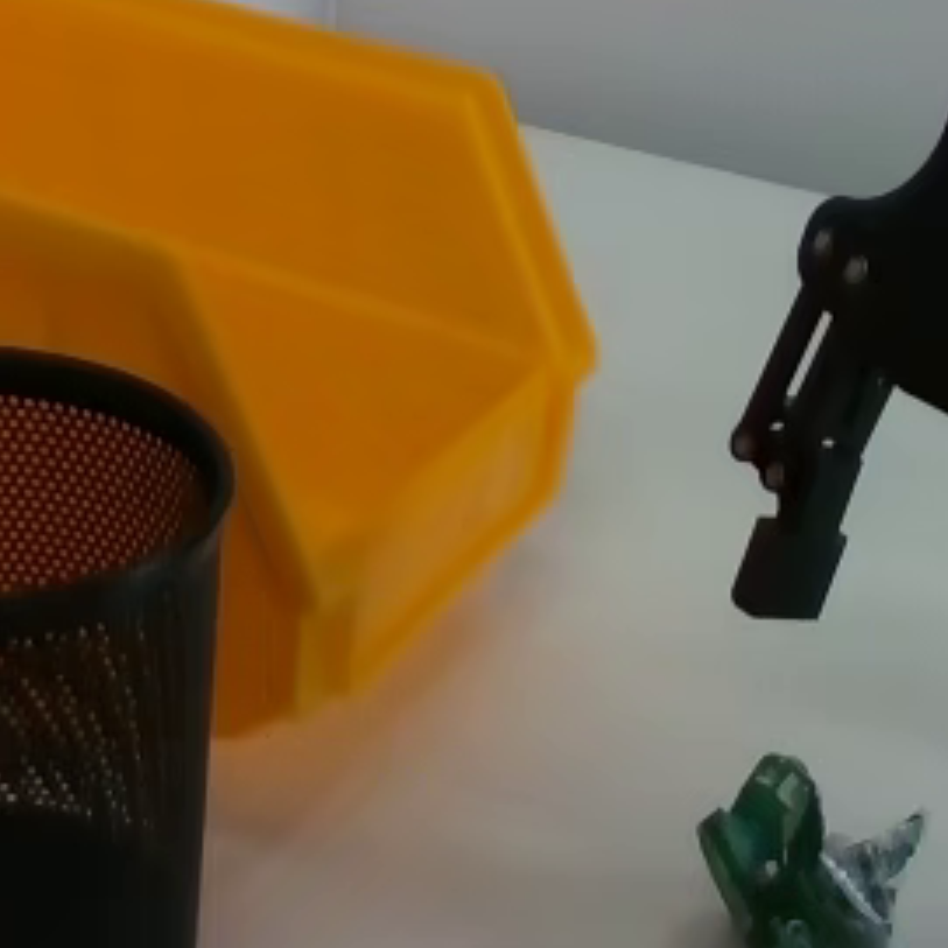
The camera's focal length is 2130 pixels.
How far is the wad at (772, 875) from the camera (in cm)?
40.1
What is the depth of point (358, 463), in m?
0.524
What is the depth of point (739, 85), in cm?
85.2
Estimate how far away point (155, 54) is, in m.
0.503
